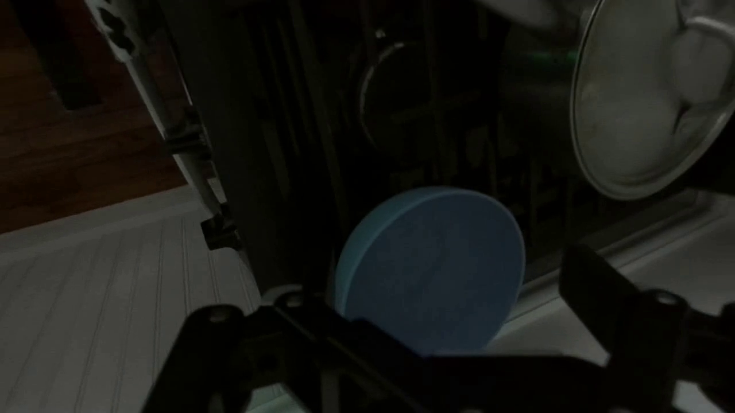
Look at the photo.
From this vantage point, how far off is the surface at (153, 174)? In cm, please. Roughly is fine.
Roughly 119 centimetres from the viewpoint.
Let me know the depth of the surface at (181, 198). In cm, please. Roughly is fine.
I'd estimate 115 centimetres.
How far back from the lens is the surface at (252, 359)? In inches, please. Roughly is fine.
4 inches or so.
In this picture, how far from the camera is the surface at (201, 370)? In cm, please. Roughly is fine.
Depth: 9 centimetres.
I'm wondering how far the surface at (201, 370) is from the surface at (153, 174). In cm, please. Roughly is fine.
About 125 centimetres.
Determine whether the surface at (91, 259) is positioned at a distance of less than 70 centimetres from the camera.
No.
